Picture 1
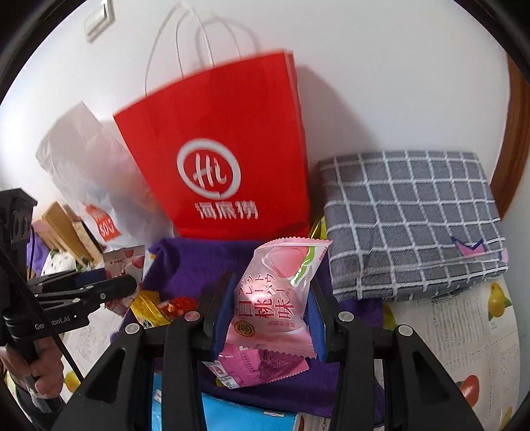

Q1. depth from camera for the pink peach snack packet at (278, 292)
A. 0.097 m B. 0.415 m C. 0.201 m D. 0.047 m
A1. A

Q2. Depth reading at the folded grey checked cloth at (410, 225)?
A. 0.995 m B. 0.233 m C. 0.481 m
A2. B

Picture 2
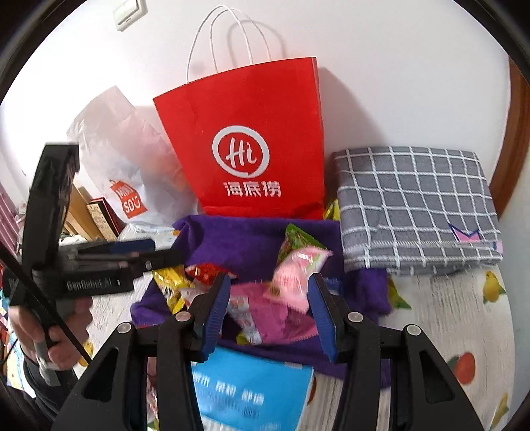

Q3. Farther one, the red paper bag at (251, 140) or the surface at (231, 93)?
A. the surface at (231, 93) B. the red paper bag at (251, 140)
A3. B

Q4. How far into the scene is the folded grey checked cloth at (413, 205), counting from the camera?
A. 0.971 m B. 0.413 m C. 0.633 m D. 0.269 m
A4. D

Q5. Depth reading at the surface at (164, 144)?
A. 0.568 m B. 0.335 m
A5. B

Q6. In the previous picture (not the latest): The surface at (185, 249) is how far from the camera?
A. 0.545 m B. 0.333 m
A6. B

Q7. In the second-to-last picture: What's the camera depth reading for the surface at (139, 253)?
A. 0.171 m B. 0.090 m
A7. A

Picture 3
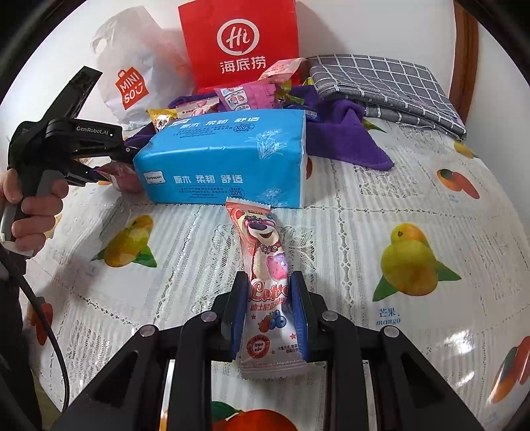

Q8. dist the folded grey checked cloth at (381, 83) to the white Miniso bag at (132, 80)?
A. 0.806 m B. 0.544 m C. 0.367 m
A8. B

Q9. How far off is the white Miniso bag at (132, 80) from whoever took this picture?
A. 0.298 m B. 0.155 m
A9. A

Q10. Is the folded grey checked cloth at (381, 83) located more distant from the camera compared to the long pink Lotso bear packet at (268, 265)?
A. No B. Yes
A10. B

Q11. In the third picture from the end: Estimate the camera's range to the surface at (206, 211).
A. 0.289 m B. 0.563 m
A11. A

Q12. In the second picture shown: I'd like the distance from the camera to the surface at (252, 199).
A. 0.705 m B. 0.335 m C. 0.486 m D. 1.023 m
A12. B

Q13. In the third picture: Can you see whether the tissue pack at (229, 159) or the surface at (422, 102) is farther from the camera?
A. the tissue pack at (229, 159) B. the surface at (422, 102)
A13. B

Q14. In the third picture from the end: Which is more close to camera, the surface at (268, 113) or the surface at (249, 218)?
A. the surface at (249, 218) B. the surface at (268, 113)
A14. B

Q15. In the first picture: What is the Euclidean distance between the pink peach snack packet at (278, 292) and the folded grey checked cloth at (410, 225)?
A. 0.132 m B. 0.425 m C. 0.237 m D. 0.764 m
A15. C

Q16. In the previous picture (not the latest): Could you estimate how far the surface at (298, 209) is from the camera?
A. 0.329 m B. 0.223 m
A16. A

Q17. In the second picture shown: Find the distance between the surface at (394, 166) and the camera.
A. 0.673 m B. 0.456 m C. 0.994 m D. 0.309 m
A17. D

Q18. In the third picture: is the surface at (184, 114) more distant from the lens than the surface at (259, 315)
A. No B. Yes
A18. B

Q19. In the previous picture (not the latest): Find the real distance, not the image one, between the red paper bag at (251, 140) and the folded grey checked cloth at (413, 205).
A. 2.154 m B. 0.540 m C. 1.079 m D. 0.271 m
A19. D

